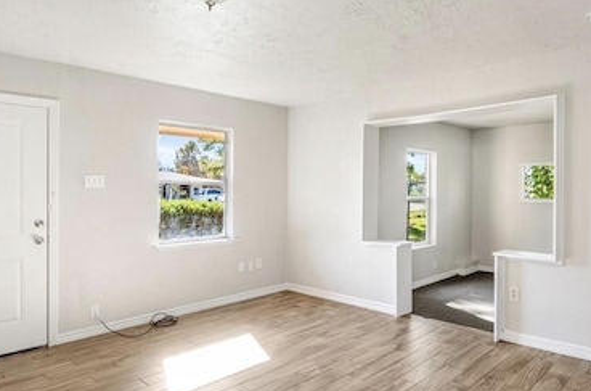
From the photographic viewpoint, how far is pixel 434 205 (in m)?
6.41

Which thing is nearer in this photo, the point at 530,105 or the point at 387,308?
the point at 530,105

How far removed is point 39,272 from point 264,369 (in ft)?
7.18

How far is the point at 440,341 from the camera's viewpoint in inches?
146

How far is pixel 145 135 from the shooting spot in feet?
15.2

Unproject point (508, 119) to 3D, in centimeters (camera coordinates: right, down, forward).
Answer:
(314, -111, 594)

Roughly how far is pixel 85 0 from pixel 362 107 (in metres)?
2.96

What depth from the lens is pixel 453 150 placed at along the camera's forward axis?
266 inches

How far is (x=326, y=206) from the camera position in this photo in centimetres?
534

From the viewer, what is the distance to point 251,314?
4.75 m

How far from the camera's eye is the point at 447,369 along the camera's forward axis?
3.14m

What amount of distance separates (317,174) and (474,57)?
97.1 inches

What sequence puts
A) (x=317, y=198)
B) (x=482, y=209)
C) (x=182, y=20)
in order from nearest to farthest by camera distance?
(x=182, y=20) → (x=317, y=198) → (x=482, y=209)

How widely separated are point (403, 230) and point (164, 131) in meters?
3.42

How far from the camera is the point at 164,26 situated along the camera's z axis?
313cm

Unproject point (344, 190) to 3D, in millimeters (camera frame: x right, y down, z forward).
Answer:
(615, -55, 5113)

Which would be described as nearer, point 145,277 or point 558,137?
point 558,137

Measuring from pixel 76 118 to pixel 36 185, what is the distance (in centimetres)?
69

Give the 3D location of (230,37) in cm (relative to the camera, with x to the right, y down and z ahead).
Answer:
(-46, -117, 329)

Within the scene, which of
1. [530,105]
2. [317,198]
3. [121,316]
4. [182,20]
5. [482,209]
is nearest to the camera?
[182,20]

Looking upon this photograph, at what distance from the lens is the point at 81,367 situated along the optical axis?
3.55 m

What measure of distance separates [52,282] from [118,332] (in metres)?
0.75

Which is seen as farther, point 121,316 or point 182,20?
point 121,316
